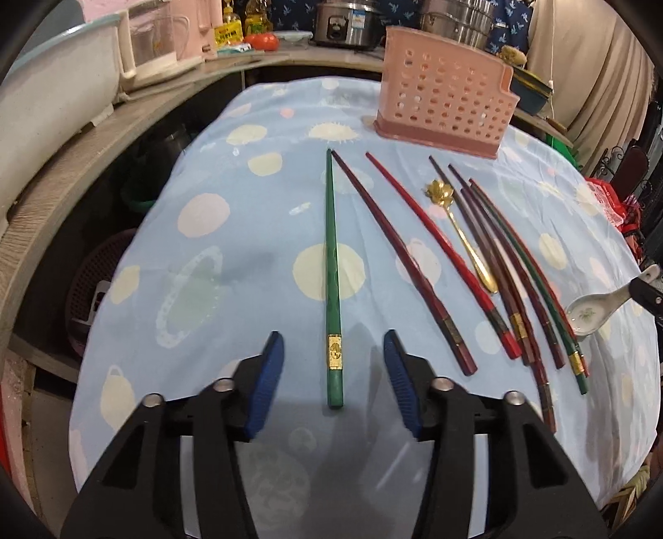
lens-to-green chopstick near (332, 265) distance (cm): 16.6
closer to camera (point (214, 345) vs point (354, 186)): point (214, 345)
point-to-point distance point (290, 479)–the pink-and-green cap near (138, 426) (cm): can't see any pink-and-green cap
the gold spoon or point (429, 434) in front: point (429, 434)
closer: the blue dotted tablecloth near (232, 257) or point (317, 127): blue dotted tablecloth near (232, 257)
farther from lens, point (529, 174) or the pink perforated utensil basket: point (529, 174)
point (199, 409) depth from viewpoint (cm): 6.1
